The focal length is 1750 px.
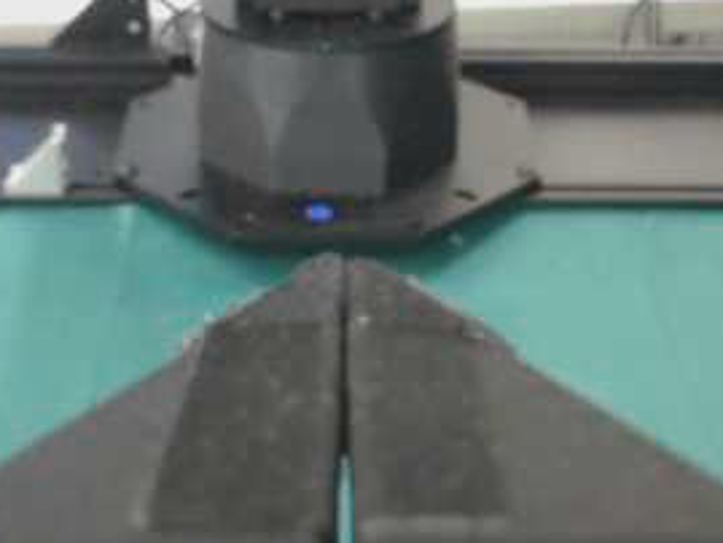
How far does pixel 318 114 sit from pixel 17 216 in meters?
0.154

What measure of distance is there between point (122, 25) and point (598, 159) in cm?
27.9

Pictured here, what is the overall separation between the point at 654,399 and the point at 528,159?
0.606ft

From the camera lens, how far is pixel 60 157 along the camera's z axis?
2.777 feet

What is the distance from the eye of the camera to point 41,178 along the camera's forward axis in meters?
0.836

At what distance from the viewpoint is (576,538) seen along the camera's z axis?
9.6 centimetres

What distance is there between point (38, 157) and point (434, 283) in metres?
0.207

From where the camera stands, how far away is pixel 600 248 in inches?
31.44

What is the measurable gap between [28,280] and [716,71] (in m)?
0.404

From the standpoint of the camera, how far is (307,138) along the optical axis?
2.551 feet

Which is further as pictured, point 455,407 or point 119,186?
point 119,186

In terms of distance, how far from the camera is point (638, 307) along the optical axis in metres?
0.753

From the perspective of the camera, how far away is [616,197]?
83.8 cm

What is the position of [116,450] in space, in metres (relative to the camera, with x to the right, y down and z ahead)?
(-0.015, 0.011, 0.106)

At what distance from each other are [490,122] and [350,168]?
11.3 cm

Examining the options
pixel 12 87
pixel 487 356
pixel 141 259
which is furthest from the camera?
pixel 12 87

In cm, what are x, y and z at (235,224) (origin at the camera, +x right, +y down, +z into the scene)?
(-5.6, -2.1, 77.5)

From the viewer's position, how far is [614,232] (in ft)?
2.672

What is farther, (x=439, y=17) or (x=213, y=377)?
(x=439, y=17)

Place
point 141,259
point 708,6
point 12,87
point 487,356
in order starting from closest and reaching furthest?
point 487,356 → point 141,259 → point 12,87 → point 708,6

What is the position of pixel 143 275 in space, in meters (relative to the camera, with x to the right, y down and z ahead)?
(-0.096, 0.002, 0.768)

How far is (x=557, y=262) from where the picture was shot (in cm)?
78.8

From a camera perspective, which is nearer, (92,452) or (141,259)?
(92,452)
